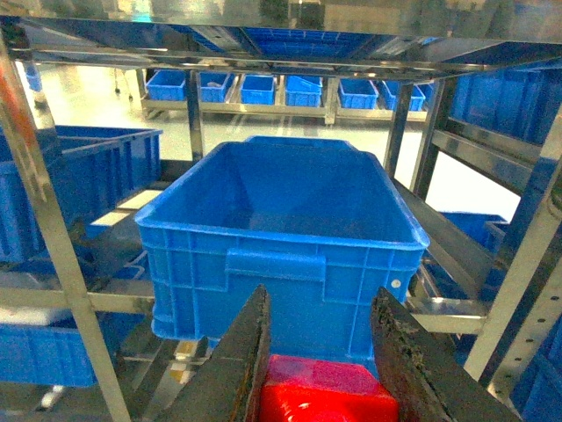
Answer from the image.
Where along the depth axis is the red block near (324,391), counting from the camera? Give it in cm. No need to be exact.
8 cm.
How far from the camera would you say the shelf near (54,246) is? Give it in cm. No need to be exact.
49 cm.
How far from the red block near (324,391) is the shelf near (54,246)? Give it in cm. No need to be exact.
53 cm.
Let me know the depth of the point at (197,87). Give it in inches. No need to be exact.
44 in.
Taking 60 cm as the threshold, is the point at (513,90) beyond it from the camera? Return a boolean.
True
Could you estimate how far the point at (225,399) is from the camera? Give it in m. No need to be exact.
0.06 m.
